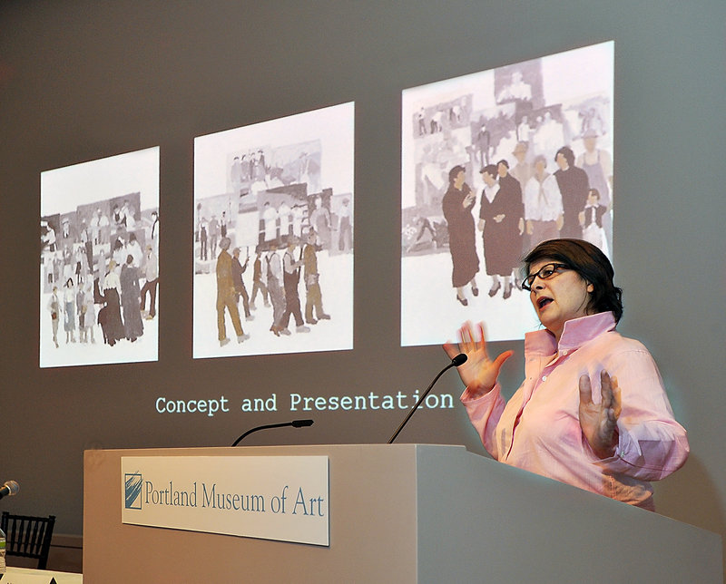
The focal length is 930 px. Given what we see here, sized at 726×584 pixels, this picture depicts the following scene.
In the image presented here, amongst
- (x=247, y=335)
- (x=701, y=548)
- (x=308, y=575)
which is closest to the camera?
(x=308, y=575)

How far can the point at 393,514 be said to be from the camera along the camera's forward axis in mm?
1584

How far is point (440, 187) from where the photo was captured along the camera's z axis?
13.2 ft

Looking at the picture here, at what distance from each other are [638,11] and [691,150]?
1.99 ft

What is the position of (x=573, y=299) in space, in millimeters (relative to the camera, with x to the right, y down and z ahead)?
(640, 24, 2848)

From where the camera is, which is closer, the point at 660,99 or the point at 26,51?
the point at 660,99

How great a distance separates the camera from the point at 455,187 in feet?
13.1

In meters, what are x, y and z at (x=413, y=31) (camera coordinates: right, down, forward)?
(0.23, -1.17, 4.19)

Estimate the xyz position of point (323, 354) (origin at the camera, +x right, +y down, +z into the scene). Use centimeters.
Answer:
(-18, 29, 433)

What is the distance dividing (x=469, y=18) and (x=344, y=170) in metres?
0.88

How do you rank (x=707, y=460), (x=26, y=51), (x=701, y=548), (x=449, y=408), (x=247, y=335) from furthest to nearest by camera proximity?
(x=26, y=51) → (x=247, y=335) → (x=449, y=408) → (x=707, y=460) → (x=701, y=548)

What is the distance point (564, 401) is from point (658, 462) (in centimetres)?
35

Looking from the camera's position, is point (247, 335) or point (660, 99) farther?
point (247, 335)

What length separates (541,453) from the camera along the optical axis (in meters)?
2.59

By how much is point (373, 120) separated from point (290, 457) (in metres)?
2.76

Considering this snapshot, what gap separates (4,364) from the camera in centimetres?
568

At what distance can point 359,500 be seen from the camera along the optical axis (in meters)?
1.64

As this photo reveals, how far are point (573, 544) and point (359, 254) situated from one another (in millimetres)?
2547

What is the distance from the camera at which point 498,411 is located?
10.1ft

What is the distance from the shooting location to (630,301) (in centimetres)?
354

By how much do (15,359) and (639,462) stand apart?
430 cm

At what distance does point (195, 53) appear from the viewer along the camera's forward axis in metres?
4.99

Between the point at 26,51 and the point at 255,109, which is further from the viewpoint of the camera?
the point at 26,51
